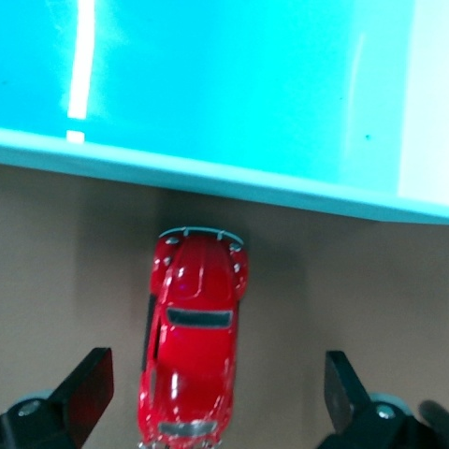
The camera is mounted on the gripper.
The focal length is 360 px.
Q: How big is the sideways gap from the hand to the toy at pixel <192, 340>, and which way in cm?
A: 1.3 centimeters left
Q: What is the vertical displacement of the toy at pixel <192, 340> from the gripper axis in the gripper frame in cm?
A: 0.9 centimeters up
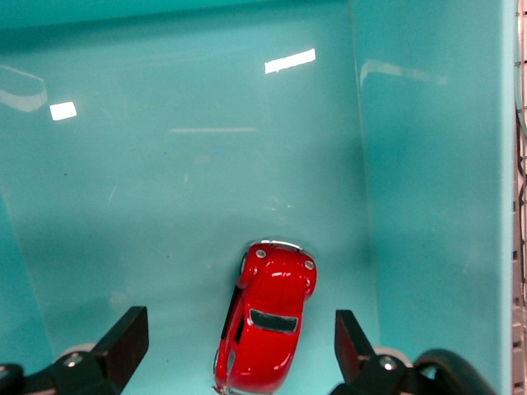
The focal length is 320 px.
Q: How big is the sideways gap from the hand to the toy, and which way in cm?
A: 1.3 centimeters right
Q: What is the vertical displacement of the toy from the gripper axis in the gripper frame in cm?
A: 1.1 centimeters down
